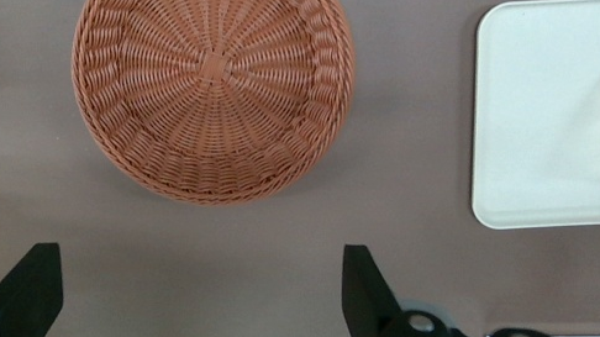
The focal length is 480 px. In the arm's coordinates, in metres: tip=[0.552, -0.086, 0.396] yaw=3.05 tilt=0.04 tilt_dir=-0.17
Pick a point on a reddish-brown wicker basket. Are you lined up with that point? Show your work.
Reddish-brown wicker basket: at (211, 62)
Going straight down, the gripper lands at: (244, 89)
Gap right in the picture ≈ -0.036 m
Gap up in the picture ≈ 0.031 m
Picture right, in the arm's axes = (cos(yaw), sin(yaw)) = (cos(3.05), sin(3.05)) = (-0.996, 0.091)
Picture up, in the arm's axes = (-sin(yaw), cos(yaw)) = (-0.091, -0.996)
Move = gap right × picture right + gap up × picture up = -0.036 × (-0.996, 0.091) + 0.031 × (-0.091, -0.996) = (0.033, -0.034) m
Target = tip + move = (0.552, -0.086) + (0.033, -0.034) = (0.585, -0.120) m
Length of the move = √(0.033² + (-0.034)²) = 0.047 m
Lined up (within 0.02 m)? 0.047 ≥ 0.02, so no
